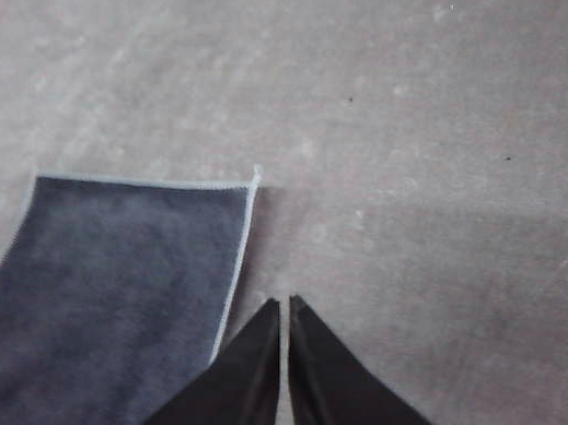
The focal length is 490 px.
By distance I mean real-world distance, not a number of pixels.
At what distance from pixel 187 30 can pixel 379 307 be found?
37.9 cm

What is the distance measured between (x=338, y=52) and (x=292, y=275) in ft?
0.71

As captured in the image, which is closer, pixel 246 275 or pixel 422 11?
pixel 246 275

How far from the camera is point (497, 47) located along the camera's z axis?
0.39 meters

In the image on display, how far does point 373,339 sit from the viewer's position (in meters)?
0.30

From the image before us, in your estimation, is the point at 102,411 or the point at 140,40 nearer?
the point at 102,411

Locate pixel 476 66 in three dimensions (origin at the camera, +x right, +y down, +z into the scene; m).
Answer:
(0.150, -0.115, 0.385)

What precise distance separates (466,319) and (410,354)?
39mm

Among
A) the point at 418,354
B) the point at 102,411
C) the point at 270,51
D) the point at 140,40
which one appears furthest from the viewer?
the point at 140,40

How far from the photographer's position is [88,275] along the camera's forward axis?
1.321ft

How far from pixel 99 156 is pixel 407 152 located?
0.956ft

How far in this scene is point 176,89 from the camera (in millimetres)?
490

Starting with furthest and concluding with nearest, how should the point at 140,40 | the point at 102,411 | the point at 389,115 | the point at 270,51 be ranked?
the point at 140,40
the point at 270,51
the point at 389,115
the point at 102,411

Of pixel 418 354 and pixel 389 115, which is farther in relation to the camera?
pixel 389 115

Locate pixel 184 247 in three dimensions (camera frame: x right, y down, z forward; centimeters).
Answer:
(-7.8, 2.7, 38.6)

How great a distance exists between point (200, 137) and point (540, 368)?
31.4 centimetres

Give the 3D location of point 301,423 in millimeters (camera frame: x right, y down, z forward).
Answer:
(3, 42, 99)

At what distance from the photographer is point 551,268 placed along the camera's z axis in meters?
0.29

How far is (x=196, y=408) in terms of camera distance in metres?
0.08

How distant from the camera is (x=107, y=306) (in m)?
0.38

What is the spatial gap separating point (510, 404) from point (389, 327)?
0.07 meters

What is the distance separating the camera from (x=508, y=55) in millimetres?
380

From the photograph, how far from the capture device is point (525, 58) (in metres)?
0.37
